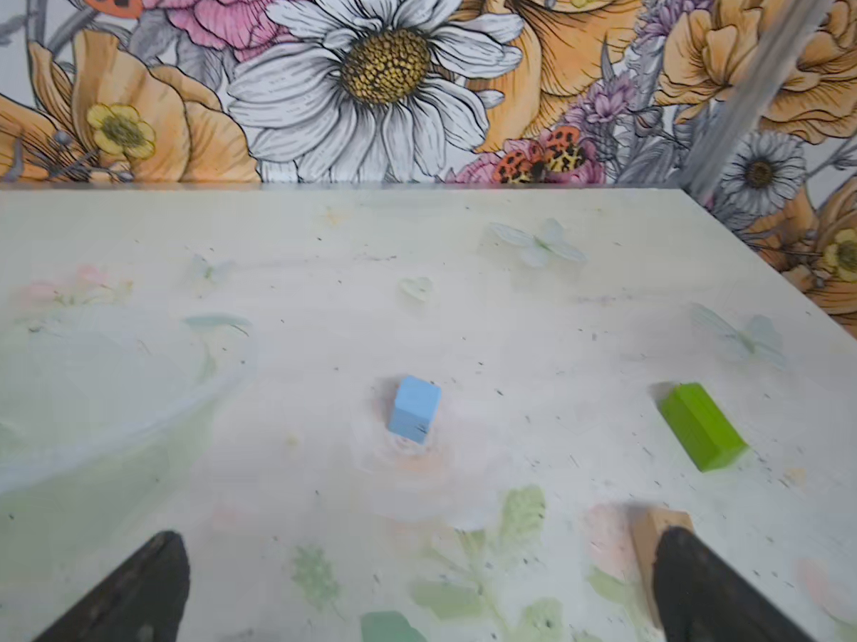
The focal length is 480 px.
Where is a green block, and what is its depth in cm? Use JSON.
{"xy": [699, 425], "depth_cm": 38.8}
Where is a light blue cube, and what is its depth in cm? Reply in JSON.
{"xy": [419, 396], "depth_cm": 35.0}
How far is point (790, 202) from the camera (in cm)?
70.4
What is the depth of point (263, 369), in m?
0.376
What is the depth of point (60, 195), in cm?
47.7
